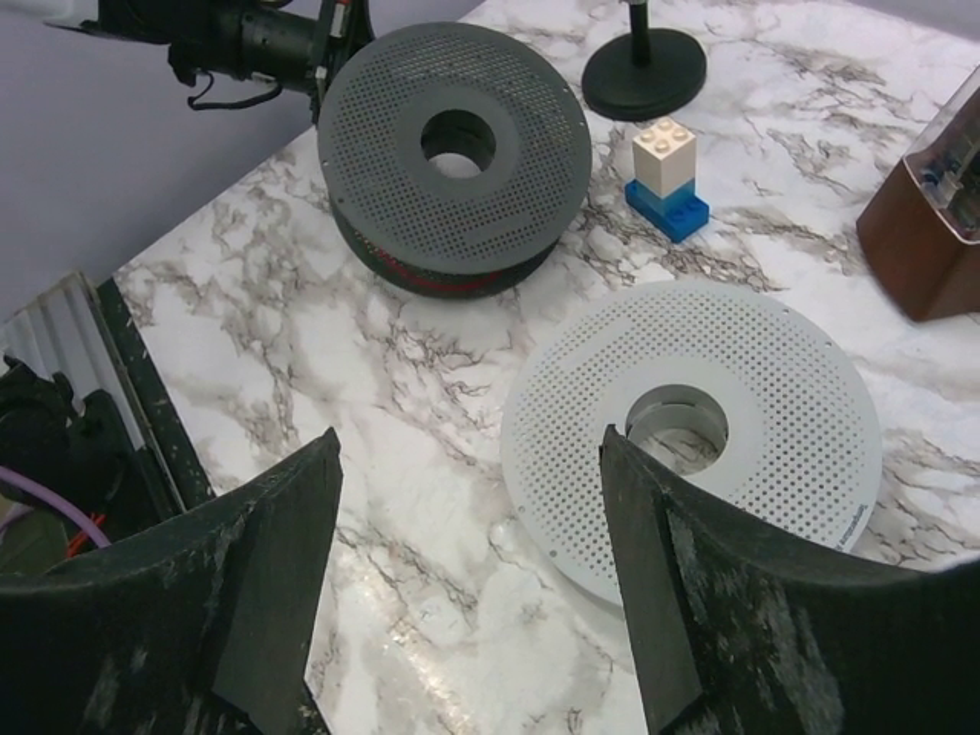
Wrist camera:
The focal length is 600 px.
The separation between the fingertips and the perforated disc @ column 434, row 91 measures 37.2 cm.
